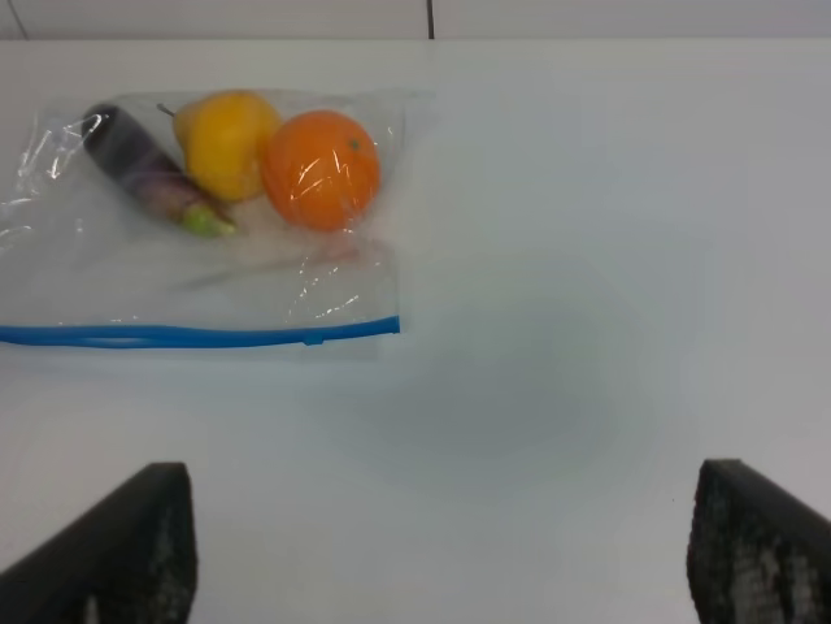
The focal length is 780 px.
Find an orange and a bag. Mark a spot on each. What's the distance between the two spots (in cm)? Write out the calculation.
Orange: pixel (321, 165), depth ≈ 48.4 cm
Bag: pixel (203, 228), depth ≈ 52.5 cm
Difference across the image ≈ 9.0 cm
Depth difference = 52.5 − 48.4 = 4.1 cm
Distance = √(difference across the image² + depth difference²) = √(9.0² + 4.1²) = 9.9 cm
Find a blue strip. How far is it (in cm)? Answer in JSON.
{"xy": [105, 337], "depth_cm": 46.7}
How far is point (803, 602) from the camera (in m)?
0.088
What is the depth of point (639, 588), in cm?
35.6
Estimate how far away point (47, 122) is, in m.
0.606
